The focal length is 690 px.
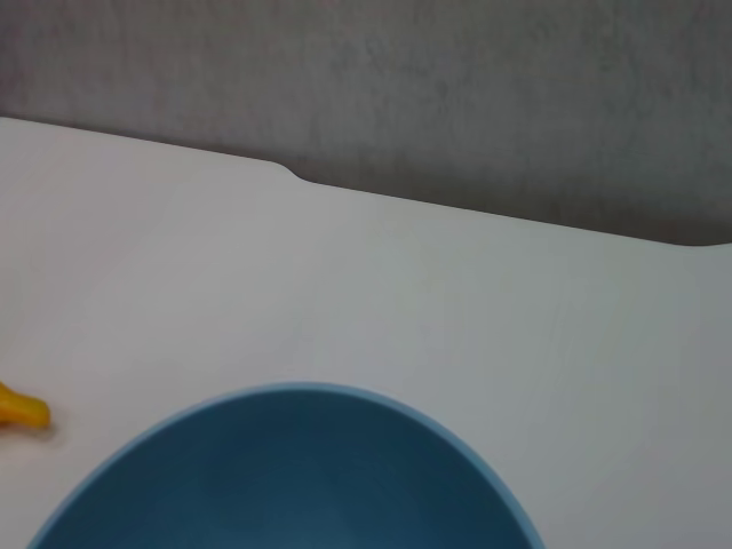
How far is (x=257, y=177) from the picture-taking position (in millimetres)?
621

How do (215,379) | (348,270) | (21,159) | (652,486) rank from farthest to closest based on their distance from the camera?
1. (21,159)
2. (348,270)
3. (215,379)
4. (652,486)

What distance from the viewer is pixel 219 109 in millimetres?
649

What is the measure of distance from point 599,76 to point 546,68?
0.120ft

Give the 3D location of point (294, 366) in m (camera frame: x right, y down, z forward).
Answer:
(-0.046, 0.053, 0.405)

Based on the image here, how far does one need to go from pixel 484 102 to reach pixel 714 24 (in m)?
0.160

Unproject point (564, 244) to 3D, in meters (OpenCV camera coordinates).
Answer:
(0.138, -0.023, 0.502)

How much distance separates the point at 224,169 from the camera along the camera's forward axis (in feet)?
2.098

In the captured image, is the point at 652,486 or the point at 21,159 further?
the point at 21,159

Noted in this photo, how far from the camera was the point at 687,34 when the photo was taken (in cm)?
43.1

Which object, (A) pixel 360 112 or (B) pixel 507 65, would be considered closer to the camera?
(B) pixel 507 65

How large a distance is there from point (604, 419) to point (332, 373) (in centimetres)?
14.9

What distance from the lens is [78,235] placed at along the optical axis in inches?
21.68

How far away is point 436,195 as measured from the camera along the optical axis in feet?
1.945

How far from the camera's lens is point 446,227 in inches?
20.93

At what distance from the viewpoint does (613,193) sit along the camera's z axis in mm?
516

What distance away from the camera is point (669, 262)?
0.476 meters

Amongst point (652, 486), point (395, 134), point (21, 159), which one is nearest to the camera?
point (652, 486)

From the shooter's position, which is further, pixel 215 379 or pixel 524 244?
pixel 524 244

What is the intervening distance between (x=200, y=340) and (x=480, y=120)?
26.7cm

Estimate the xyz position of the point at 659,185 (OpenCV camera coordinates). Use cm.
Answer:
(20.4, -6.5, 49.9)

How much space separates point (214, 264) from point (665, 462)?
0.321 m

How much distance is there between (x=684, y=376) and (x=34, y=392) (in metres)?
0.363
